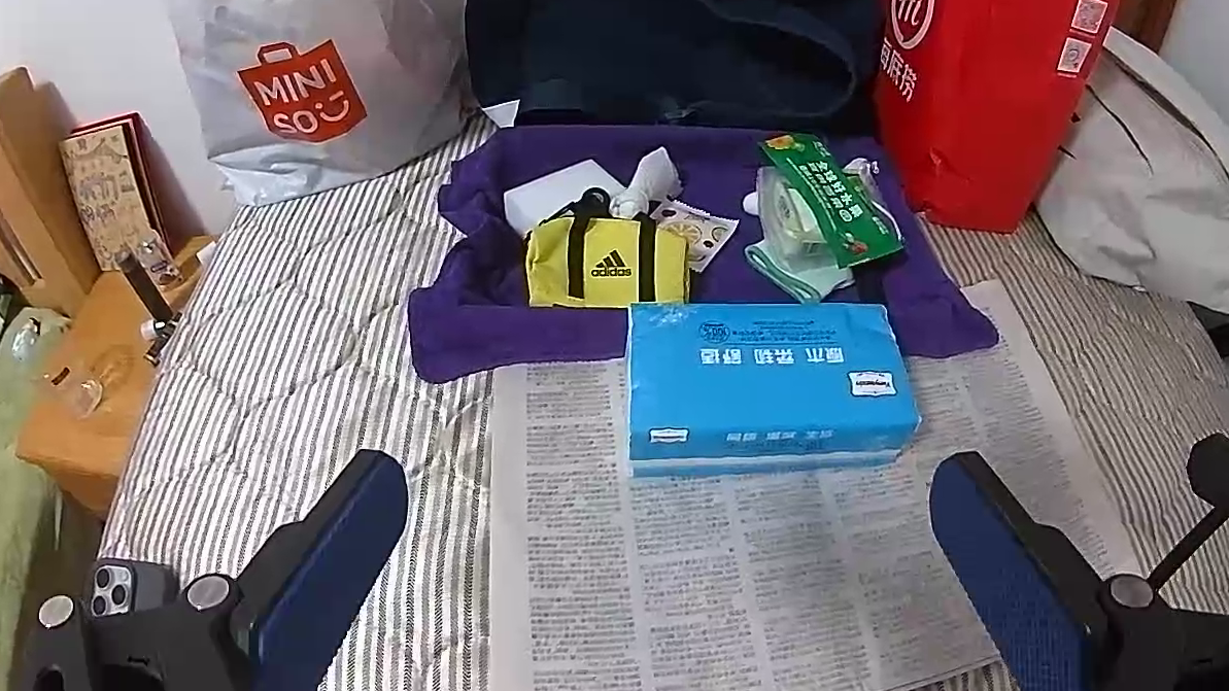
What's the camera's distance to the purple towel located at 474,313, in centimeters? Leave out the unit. 37.2
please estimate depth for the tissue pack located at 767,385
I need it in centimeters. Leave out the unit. 32.1
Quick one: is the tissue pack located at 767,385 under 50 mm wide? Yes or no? No.
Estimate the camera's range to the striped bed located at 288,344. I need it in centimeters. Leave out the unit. 39.3
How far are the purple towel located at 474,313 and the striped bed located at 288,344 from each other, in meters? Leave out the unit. 0.158
